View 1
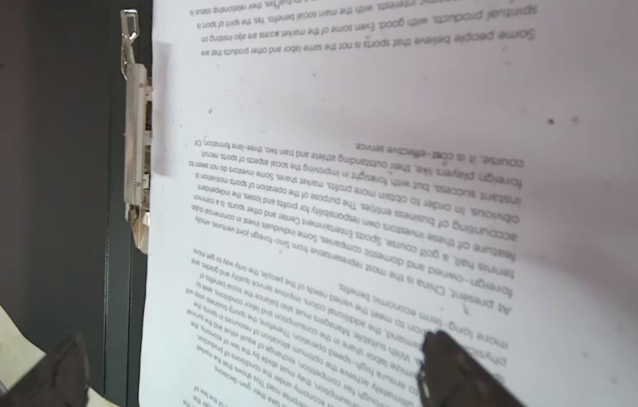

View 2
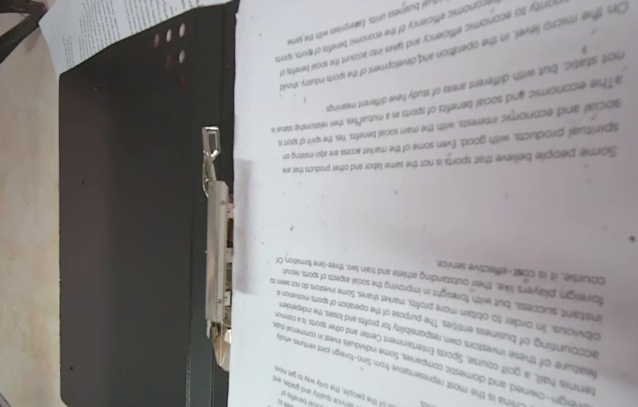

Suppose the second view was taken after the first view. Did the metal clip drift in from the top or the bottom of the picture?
The top.
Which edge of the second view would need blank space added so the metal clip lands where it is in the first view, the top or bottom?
Bottom.
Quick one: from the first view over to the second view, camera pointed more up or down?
Up.
